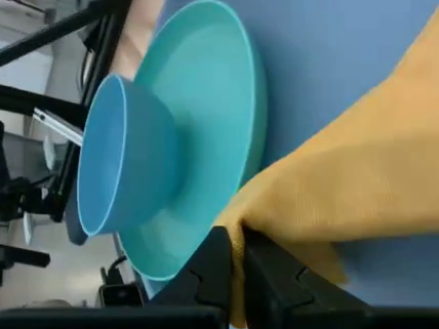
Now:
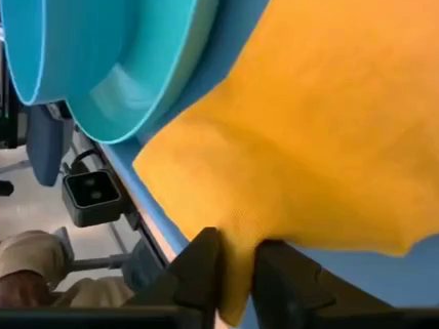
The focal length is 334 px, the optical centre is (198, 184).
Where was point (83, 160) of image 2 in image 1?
[118, 266]
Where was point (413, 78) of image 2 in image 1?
out of view
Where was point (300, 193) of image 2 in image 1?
out of view
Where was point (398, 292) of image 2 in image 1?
out of view
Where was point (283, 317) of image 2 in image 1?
on the gripper
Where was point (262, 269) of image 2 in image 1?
on the gripper
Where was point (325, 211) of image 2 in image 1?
out of view
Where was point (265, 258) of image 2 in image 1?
on the gripper
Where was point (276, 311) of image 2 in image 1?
on the gripper
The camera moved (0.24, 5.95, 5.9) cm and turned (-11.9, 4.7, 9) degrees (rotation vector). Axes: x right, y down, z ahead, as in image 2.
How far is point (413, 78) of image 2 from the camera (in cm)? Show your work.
Same point in image 1: out of view, so can't triangulate
Estimated depth ≈ 11.3 cm
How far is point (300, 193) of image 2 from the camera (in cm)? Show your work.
Same point in image 1: out of view, so can't triangulate
Estimated depth ≈ 11.5 cm
